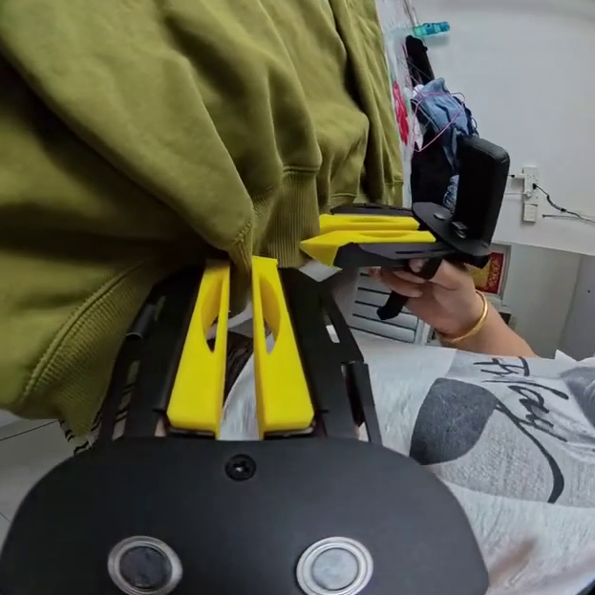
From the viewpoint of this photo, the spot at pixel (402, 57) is 73.7 centimeters away.
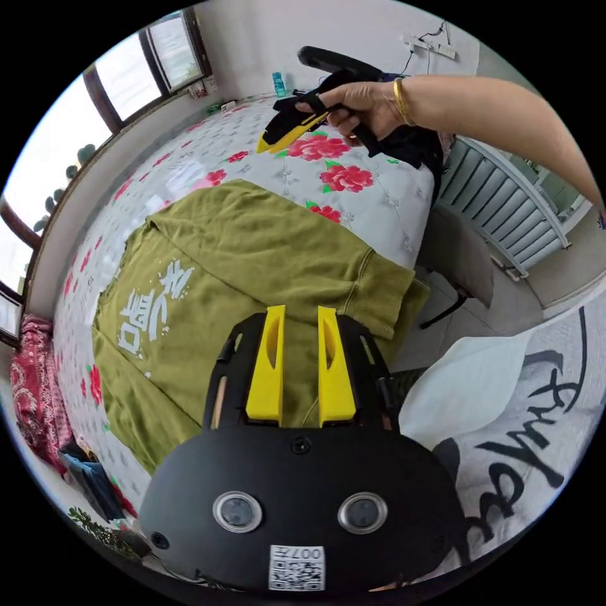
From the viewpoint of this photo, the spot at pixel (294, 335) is 22.7 centimeters away.
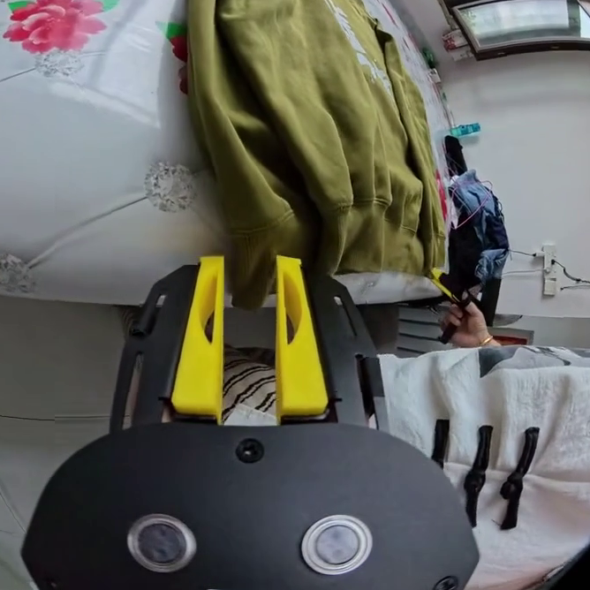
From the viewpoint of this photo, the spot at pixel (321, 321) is 9.2 centimeters away.
